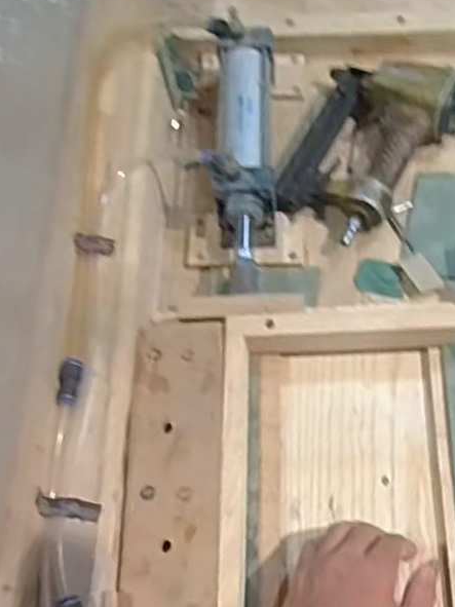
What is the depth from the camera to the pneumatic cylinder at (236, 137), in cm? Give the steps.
Edges: (240, 21), (240, 293)
Actual size across the view ~ 28.7 cm
Apparent size = 293 - 21 = 272 px
Focal length ~ 660 px
Distance from the camera = focal length * actual size / apparent size = 660 * 28.7 / 272 = 69.6 cm
